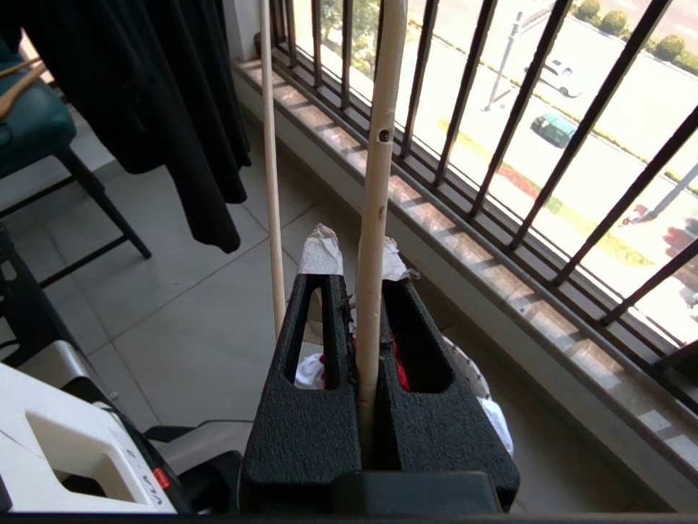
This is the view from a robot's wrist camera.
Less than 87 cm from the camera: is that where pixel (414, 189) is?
Nope.
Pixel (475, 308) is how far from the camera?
127.7 cm or so.
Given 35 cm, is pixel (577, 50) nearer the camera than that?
Nope.
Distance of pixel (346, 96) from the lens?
It's roughly 136.9 cm from the lens.
